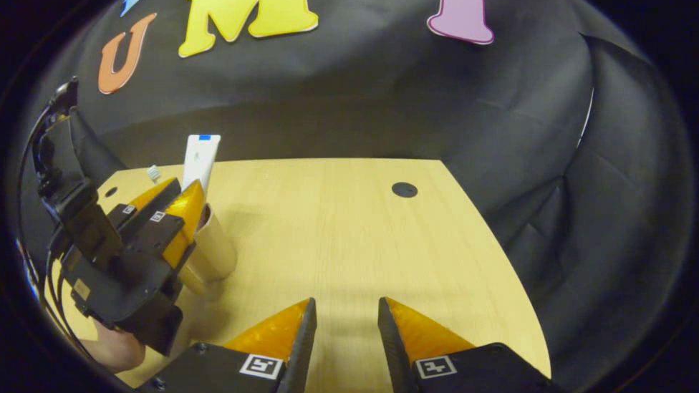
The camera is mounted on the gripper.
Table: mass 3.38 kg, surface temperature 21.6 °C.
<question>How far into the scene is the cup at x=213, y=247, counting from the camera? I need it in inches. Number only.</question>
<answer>9.7</answer>
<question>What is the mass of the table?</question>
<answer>3.38 kg</answer>
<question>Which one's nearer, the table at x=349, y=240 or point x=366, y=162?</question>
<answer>table at x=349, y=240</answer>
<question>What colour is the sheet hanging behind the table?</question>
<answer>Black</answer>
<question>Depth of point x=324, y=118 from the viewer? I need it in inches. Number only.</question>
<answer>18.8</answer>
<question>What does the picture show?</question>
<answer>A wide-angle view over a light wooden table with your open gripper in front, another gripper at the left near a cup holding a white tube, and a black backdrop with colourful letters behind.</answer>
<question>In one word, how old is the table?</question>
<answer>Unknown</answer>
